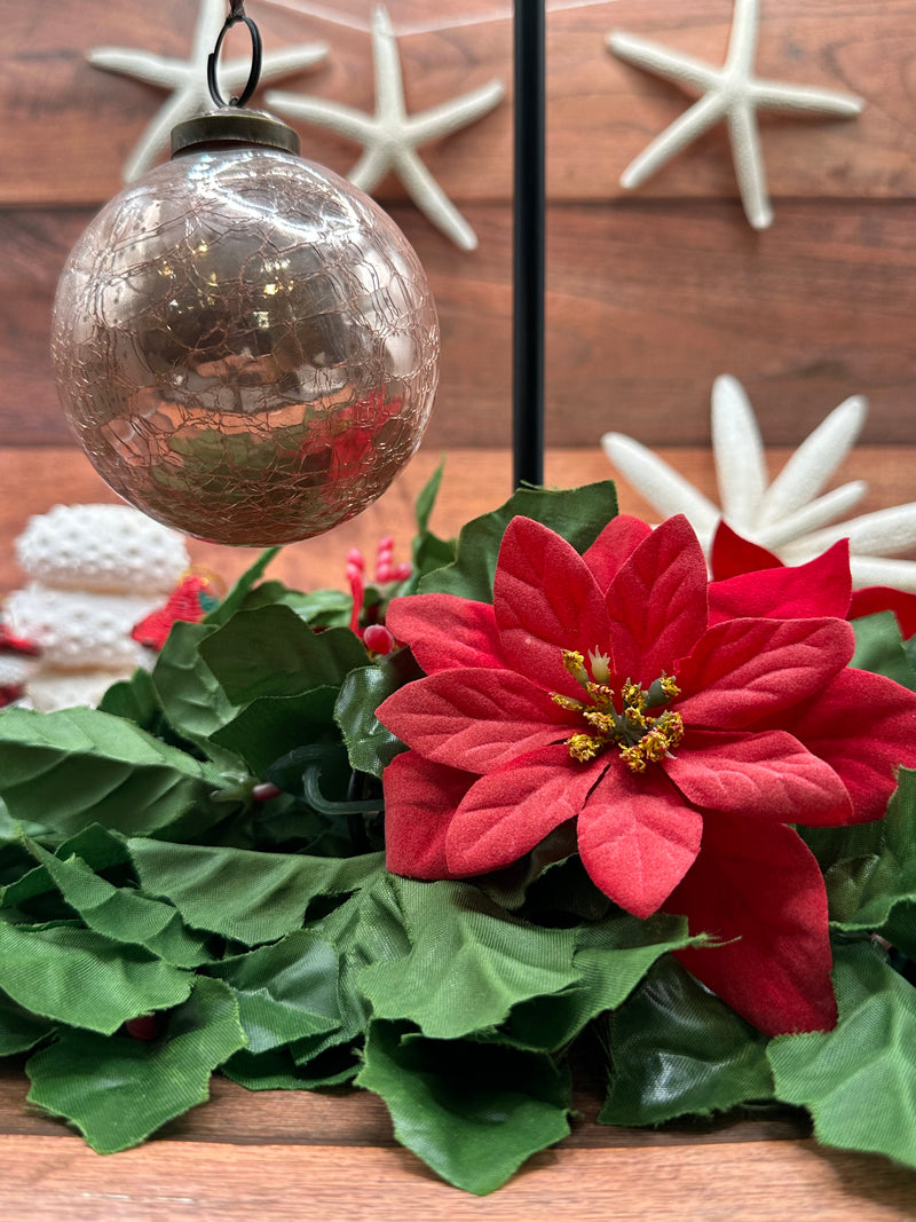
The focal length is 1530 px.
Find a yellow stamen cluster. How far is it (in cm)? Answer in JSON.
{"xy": [622, 722], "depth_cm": 32.4}
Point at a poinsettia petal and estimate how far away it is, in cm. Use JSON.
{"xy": [763, 924], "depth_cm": 30.5}
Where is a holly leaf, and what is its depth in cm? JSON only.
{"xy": [245, 885], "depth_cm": 33.7}
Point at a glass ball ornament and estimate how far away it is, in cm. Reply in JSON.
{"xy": [245, 339], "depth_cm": 30.7}
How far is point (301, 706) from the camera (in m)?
0.353
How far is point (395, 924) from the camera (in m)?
0.326
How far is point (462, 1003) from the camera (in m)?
0.290
